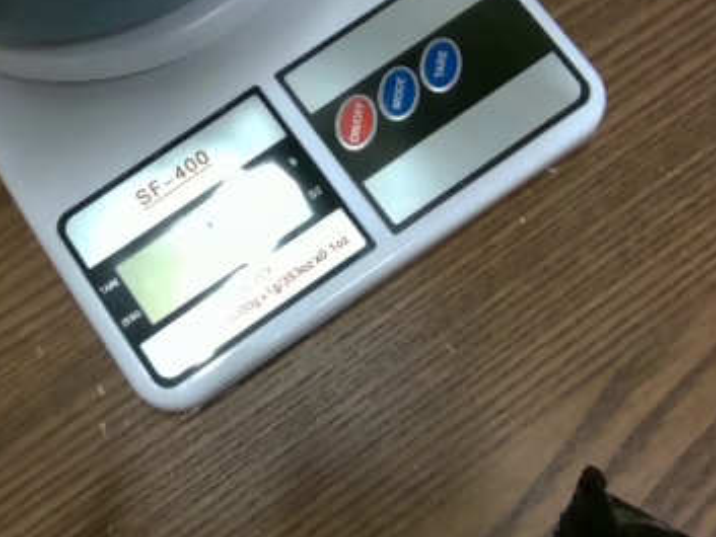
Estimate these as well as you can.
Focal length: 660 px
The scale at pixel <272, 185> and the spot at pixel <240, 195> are 0.4 in apart.
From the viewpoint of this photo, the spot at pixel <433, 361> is 7.3 in away.
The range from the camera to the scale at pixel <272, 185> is 7.0 in.
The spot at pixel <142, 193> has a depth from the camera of 6.8 in.
